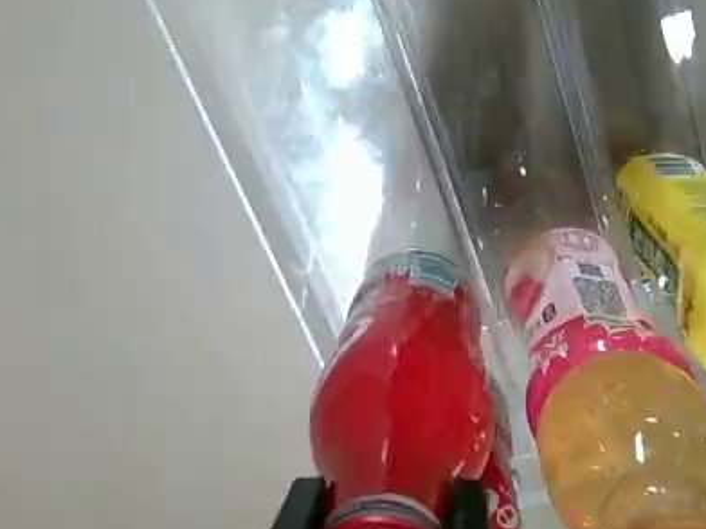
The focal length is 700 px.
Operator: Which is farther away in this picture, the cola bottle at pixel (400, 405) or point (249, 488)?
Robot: The more distant is point (249, 488).
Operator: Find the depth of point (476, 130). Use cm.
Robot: Depth: 43.1 cm.
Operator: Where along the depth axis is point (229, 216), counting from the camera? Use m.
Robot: Around 0.474 m.
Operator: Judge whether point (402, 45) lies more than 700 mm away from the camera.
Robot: No.
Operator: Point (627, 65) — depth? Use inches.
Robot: About 16.0 in from the camera.
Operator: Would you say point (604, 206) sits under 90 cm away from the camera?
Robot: Yes.
